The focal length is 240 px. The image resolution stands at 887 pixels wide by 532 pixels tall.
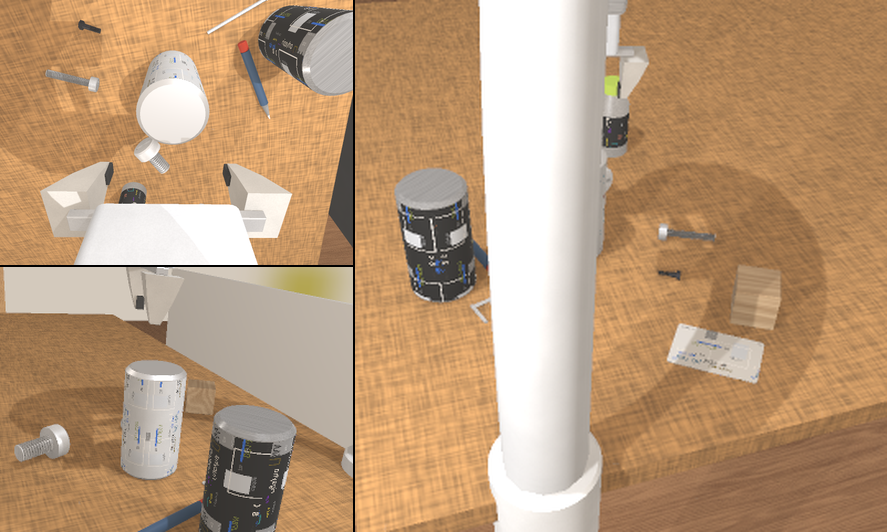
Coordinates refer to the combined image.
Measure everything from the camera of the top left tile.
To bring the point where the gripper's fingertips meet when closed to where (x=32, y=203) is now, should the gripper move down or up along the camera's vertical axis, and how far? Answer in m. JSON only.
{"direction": "down", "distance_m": 0.105}

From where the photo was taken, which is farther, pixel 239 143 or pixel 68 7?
pixel 239 143

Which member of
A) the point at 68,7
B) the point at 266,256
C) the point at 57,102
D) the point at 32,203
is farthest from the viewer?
the point at 266,256

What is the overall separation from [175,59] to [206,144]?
0.162 m

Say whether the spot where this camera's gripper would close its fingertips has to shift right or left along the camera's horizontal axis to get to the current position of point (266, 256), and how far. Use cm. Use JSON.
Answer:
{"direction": "right", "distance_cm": 20.5}

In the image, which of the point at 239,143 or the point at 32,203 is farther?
the point at 32,203

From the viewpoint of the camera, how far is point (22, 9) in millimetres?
272

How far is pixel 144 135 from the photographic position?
1.181ft

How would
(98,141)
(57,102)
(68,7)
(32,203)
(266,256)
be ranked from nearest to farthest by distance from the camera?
1. (68,7)
2. (57,102)
3. (98,141)
4. (32,203)
5. (266,256)

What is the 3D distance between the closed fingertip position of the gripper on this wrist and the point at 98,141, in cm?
22.6

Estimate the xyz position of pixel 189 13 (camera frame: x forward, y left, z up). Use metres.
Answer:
(0.277, -0.016, 0.140)

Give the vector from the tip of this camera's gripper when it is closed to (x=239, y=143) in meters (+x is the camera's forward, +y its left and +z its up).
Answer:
(0.201, -0.105, 0.008)

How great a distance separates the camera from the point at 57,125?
349 mm

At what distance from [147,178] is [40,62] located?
233 mm

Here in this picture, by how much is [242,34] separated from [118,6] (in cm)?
15.1

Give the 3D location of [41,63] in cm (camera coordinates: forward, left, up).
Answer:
(30.3, 17.4, 8.9)

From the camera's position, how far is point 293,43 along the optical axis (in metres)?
0.206

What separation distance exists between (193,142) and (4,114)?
10.98 inches

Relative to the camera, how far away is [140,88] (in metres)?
0.322

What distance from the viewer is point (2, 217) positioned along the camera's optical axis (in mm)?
446

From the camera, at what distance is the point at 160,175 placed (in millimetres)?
401

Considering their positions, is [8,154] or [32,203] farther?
[32,203]

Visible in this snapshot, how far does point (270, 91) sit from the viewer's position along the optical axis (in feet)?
1.076

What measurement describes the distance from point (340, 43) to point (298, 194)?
0.324 metres

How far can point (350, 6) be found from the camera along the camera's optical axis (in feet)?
0.905

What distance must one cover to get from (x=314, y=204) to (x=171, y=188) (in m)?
0.273

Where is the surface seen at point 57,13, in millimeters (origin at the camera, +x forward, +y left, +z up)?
(274, 138, 139)
